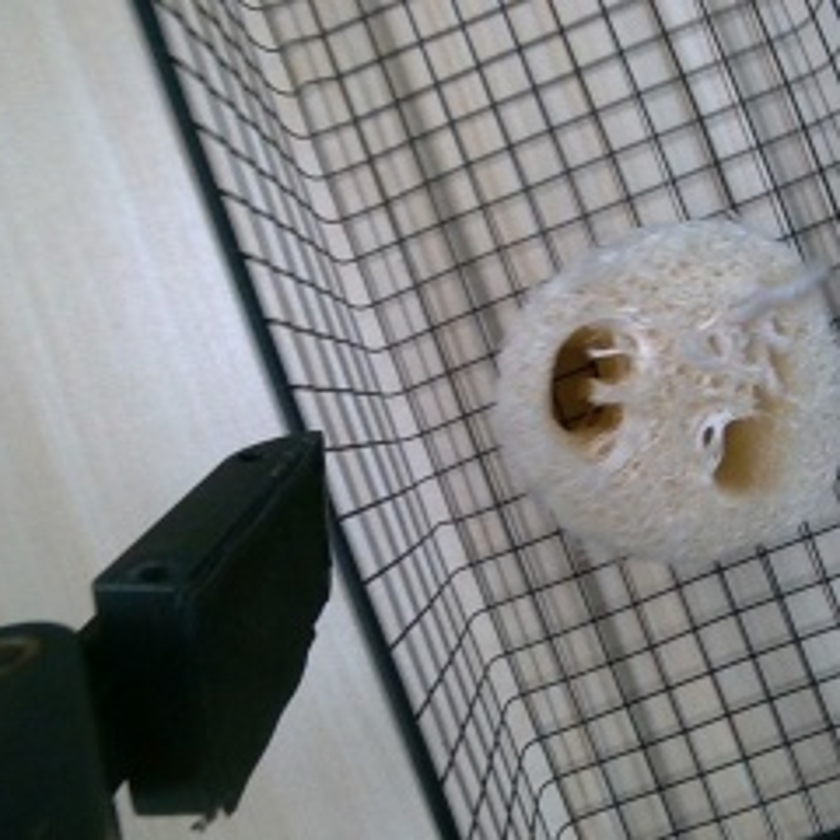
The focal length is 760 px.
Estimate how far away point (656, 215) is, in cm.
21.2
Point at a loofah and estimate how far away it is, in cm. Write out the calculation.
Location: (670, 414)
Edge pixels: (661, 560), (685, 225)
Apparent size = √((685 - 661)² + (560 - 225)²) = 336 px
Actual size ≈ 5.9 cm
Distance = focal length × actual size / apparent size = 760 × 5.9 / 336 = 13.3 cm
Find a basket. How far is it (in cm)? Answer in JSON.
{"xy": [432, 141], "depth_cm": 21.6}
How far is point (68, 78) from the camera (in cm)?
22.4
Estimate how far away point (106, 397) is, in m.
0.224
